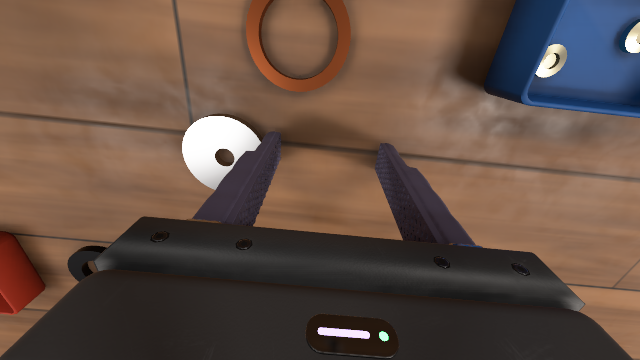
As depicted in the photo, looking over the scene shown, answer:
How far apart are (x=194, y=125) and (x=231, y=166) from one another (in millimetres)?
41

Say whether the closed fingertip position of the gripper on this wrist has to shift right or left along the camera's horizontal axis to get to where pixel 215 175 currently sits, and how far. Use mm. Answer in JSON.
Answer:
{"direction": "left", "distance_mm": 97}

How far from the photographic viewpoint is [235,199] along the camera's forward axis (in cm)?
11.0

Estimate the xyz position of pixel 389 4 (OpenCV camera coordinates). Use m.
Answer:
(0.045, -0.112, 0.159)

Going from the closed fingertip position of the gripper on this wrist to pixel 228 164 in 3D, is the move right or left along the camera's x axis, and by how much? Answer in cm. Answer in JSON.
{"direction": "left", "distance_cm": 8.5}

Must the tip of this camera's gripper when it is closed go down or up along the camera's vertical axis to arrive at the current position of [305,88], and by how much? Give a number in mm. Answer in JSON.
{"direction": "up", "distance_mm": 41}

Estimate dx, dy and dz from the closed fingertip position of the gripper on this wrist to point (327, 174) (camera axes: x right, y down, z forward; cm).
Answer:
(-0.1, 1.9, 1.1)

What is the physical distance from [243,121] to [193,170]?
0.204ft

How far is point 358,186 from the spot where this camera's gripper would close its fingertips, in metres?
0.043

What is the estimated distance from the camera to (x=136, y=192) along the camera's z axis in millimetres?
231

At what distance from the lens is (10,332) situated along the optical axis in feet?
1.129

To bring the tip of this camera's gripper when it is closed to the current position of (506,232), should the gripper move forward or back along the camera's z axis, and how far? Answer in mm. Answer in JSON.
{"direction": "forward", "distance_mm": 36}

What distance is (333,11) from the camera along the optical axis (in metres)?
0.155

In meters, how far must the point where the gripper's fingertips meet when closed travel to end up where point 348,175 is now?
0.028

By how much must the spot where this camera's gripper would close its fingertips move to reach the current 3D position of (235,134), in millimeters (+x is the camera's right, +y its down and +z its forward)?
(-74, -12, -13)

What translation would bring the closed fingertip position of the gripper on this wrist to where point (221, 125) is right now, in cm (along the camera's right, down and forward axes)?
(-8.3, -1.8, -1.6)

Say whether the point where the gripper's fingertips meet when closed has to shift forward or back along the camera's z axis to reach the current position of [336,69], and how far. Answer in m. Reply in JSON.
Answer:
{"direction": "back", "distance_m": 0.037}

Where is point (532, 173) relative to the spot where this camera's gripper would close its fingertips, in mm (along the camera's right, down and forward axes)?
(174, 18, 6)

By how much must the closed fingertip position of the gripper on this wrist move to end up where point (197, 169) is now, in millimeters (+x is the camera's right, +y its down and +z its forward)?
(-111, 15, 2)
